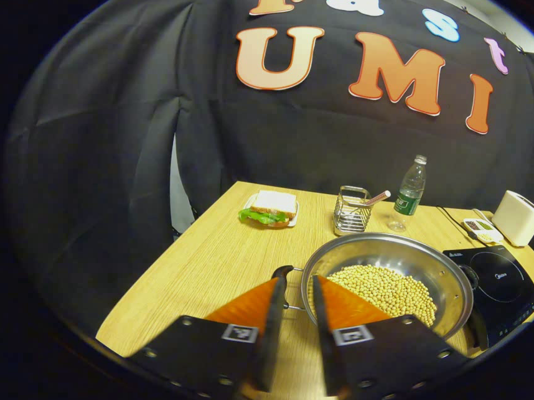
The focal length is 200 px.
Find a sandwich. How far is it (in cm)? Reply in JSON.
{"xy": [273, 207], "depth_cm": 43.9}
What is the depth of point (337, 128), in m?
0.659
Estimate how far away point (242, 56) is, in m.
0.563
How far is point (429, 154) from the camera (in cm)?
62.0
